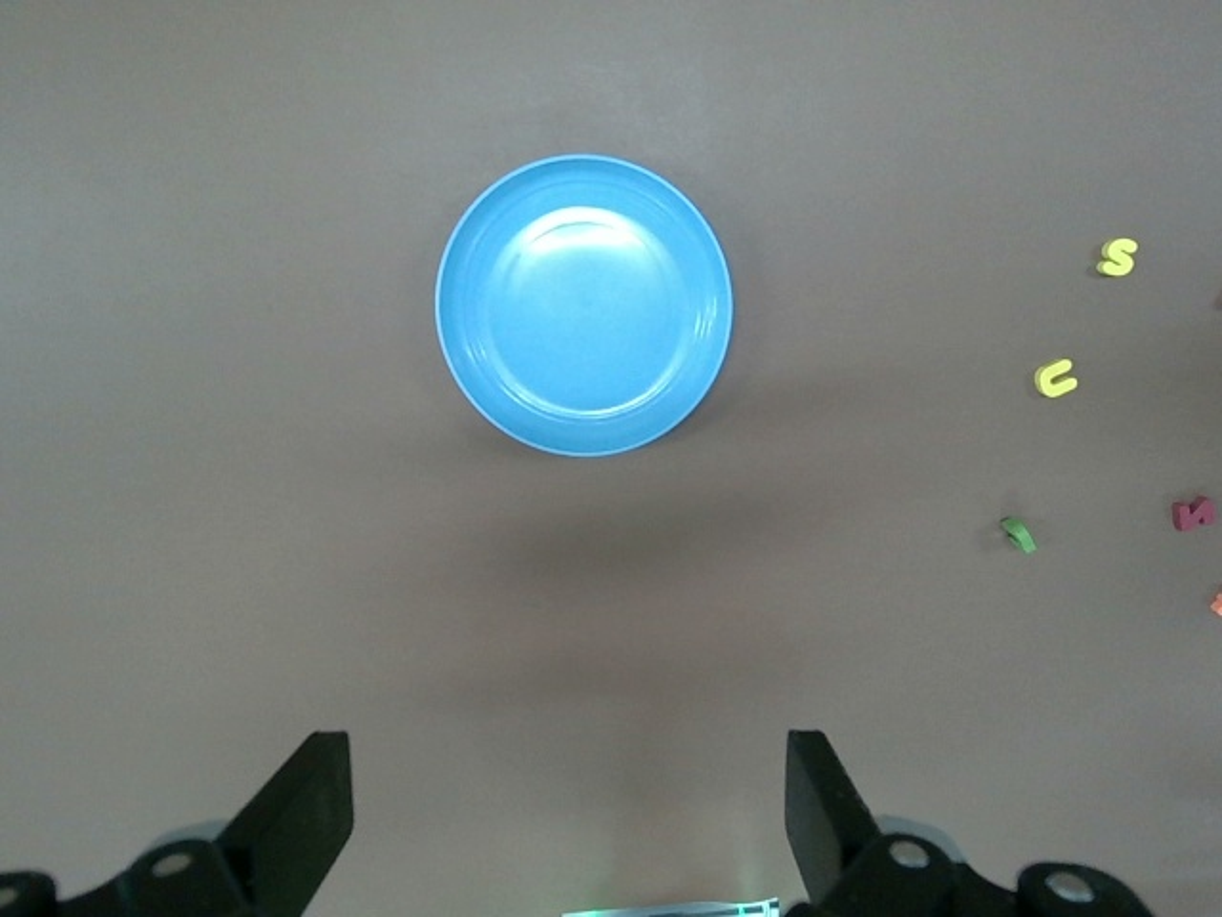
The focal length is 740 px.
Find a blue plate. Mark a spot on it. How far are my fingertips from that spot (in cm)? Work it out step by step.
Where the fingertips would meet: pixel (570, 746), depth ≈ 16.4 cm
Blue plate: pixel (587, 304), depth ≈ 50.9 cm
Forward = object depth - fingertip depth = 50.9 - 16.4 = 34.5 cm
Right of the fingertips ≈ -1.0 cm
Down from the fingertips ≈ -17.3 cm
Straight-line distance = √(forward² + right² + down²) = √(34.5² + (-1.0)² + (-17.3)²) = 38.6 cm
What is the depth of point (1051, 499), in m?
0.55
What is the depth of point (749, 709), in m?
0.60
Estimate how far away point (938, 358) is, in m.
0.52
